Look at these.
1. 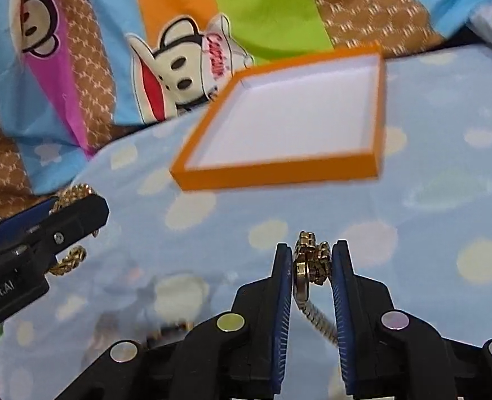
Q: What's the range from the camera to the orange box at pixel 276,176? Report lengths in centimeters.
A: Roughly 30.5 centimetres
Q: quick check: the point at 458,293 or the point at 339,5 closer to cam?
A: The point at 458,293
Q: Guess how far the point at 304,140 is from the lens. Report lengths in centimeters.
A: Roughly 34.6 centimetres
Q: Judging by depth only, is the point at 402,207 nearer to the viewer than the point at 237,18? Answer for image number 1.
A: Yes
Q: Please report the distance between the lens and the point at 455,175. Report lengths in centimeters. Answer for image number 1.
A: Roughly 23.3 centimetres
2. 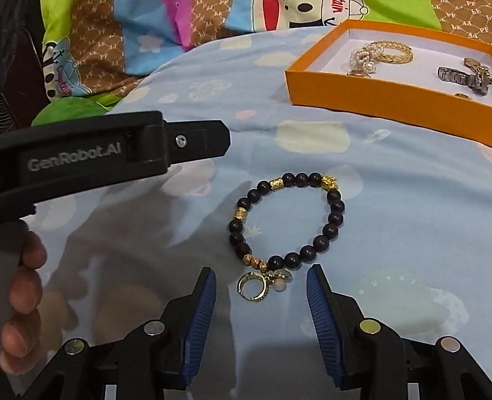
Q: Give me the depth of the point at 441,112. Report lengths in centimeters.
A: Roughly 14.8 centimetres
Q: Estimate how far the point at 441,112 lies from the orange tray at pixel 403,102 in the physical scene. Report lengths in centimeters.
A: Roughly 2.9 centimetres
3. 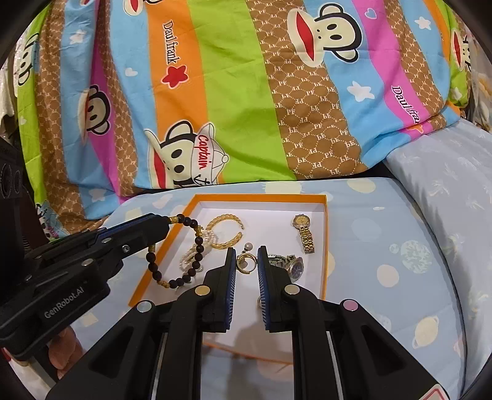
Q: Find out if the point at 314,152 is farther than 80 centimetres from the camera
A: No
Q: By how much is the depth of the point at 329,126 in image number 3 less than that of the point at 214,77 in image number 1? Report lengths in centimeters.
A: 18.8 centimetres
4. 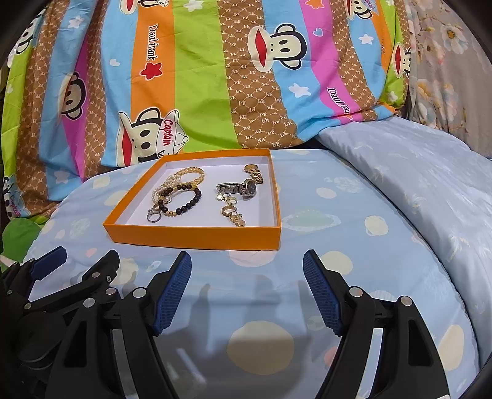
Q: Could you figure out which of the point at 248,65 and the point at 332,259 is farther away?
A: The point at 248,65
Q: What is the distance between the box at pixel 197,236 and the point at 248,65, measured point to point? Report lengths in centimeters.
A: Roughly 51.2 centimetres
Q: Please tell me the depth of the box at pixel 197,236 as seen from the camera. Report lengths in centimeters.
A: Roughly 17.6 centimetres
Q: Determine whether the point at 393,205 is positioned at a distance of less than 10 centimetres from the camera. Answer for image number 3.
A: No
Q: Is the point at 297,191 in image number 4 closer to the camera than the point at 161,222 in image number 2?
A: No
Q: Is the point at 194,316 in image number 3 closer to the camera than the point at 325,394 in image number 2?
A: Yes
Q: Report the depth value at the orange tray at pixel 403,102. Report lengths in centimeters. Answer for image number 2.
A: Roughly 16.2 centimetres
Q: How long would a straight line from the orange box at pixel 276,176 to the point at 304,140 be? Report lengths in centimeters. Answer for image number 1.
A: Roughly 6.4 centimetres
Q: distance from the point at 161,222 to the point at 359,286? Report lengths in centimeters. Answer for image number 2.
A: Roughly 12.4 centimetres
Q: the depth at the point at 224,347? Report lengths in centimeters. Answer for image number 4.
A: Roughly 11.0 centimetres
